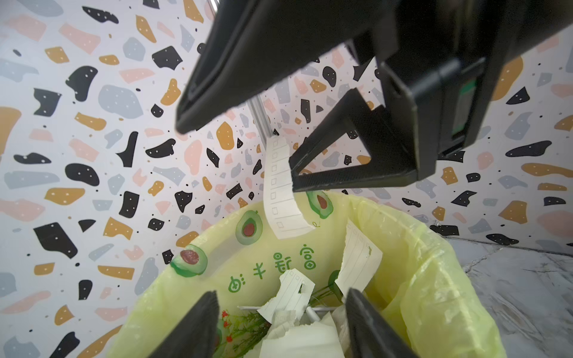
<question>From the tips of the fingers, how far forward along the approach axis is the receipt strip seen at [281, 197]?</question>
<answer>About 1.8 inches</answer>
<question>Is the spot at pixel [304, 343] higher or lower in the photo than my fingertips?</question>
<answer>Lower</answer>
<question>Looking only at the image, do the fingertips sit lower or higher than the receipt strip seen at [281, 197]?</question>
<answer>Lower</answer>
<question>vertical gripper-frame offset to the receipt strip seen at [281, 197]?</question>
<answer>1.0 inches up</answer>
